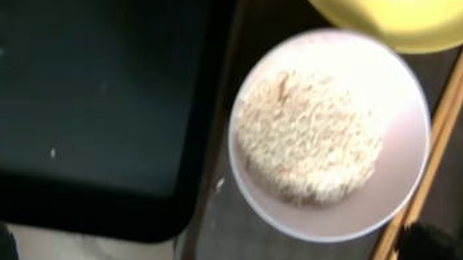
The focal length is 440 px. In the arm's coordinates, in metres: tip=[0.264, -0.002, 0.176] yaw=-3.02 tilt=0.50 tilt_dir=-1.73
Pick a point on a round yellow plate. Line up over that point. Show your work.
Round yellow plate: at (424, 20)
Spot straight below the gripper: (160, 150)
Error right in the picture ≈ 0.179 m
Error up in the picture ≈ 0.089 m
Picture right, in the arm's axes = (cos(yaw), sin(yaw)) = (cos(-3.02), sin(-3.02)) = (-0.993, -0.121)
Picture up, in the arm's axes = (-sin(yaw), cos(yaw)) = (0.121, -0.993)
Move = error right * picture right + error up * picture up = 0.179 * (-0.993, -0.121) + 0.089 * (0.121, -0.993) = (-0.167, -0.110) m
Goal = tip + move = (0.264, -0.002) + (-0.167, -0.110) = (0.097, -0.112) m
Distance to move = sqrt((-0.167)^2 + (-0.110)^2) = 0.200 m
Already lined up (within 0.02 m)? 0.200 >= 0.02, so no
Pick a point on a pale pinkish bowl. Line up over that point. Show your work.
Pale pinkish bowl: at (380, 74)
Spot straight below the gripper: (160, 150)
Error right in the picture ≈ 0.129 m
Error up in the picture ≈ 0.049 m
Picture right, in the arm's axes = (cos(yaw), sin(yaw)) = (cos(-3.02), sin(-3.02)) = (-0.993, -0.121)
Picture up, in the arm's axes = (-sin(yaw), cos(yaw)) = (0.121, -0.993)
Move = error right * picture right + error up * picture up = 0.129 * (-0.993, -0.121) + 0.049 * (0.121, -0.993) = (-0.122, -0.064) m
Goal = tip + move = (0.264, -0.002) + (-0.122, -0.064) = (0.142, -0.066) m
Distance to move = sqrt((-0.122)^2 + (-0.064)^2) = 0.138 m
Already lined up (within 0.02 m)? 0.138 >= 0.02, so no
